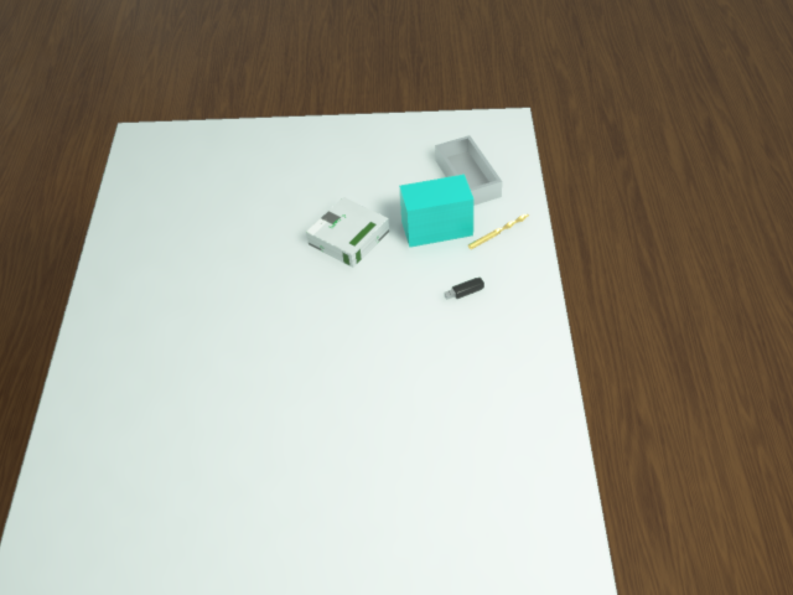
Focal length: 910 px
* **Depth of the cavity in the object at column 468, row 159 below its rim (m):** 0.023
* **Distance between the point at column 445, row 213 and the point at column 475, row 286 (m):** 0.102
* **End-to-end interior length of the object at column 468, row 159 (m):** 0.092
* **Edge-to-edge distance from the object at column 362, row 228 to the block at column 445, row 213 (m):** 0.019
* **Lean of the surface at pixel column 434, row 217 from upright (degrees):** 0
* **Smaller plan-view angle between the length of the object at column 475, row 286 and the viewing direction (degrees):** 69
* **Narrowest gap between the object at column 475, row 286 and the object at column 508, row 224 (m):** 0.054
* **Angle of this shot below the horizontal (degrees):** 50
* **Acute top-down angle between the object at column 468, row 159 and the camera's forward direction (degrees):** 18
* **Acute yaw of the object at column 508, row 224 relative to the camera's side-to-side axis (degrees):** 34
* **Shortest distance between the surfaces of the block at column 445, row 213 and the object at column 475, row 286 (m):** 0.079
